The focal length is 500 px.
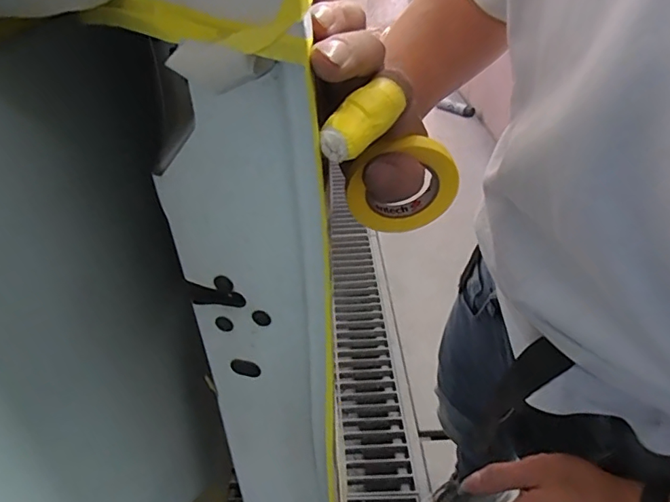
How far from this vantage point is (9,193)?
27.9 cm

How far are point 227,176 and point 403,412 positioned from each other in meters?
1.273

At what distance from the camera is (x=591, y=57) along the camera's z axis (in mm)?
246

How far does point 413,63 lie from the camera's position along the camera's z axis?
0.363 m

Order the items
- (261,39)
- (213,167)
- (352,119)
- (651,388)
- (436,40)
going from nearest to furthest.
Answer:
(261,39) < (352,119) < (213,167) < (651,388) < (436,40)

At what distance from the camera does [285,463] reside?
43.3 centimetres

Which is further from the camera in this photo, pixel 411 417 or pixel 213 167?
pixel 411 417

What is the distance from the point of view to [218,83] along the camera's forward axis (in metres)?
0.201

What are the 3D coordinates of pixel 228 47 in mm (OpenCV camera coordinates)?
(-42, -80, 192)

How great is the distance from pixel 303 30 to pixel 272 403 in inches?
11.70

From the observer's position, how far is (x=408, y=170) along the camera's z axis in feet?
0.862

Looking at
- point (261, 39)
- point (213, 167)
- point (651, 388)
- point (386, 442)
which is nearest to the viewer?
point (261, 39)

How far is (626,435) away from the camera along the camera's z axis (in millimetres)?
421

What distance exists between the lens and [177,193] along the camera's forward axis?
298 mm

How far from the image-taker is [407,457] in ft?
4.332

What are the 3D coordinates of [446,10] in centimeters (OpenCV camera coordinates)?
(8.5, -18.6, 38.8)

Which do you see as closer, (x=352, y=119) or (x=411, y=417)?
(x=352, y=119)

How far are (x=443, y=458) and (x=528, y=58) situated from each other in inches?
47.32

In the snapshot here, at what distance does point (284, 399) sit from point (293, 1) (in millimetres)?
295

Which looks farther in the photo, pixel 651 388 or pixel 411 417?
pixel 411 417

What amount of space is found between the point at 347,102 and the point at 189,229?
0.149 metres

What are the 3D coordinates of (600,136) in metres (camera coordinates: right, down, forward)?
(0.125, -0.055, 0.242)
